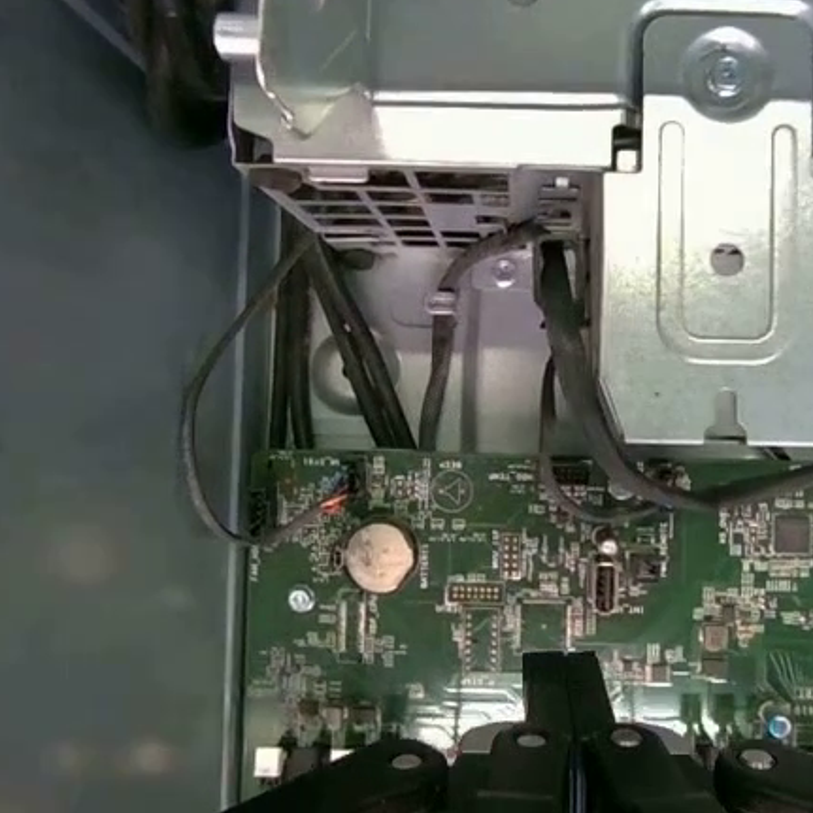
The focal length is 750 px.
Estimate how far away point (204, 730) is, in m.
0.201
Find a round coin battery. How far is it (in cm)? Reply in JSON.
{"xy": [380, 555], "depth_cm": 21.6}
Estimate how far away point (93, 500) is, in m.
0.145
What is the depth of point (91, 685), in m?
0.146
